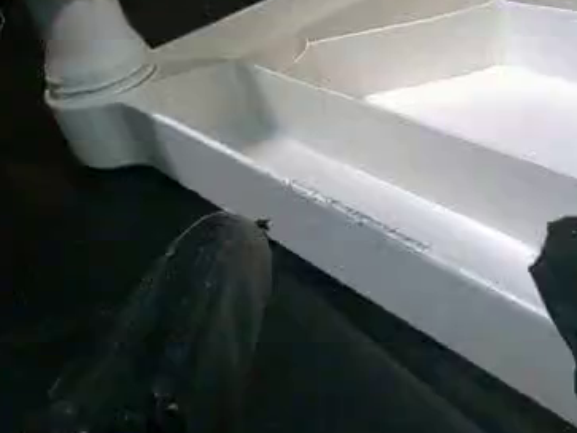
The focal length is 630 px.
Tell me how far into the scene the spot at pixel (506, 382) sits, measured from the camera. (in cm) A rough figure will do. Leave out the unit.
17
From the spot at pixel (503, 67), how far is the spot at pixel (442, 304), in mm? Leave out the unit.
190
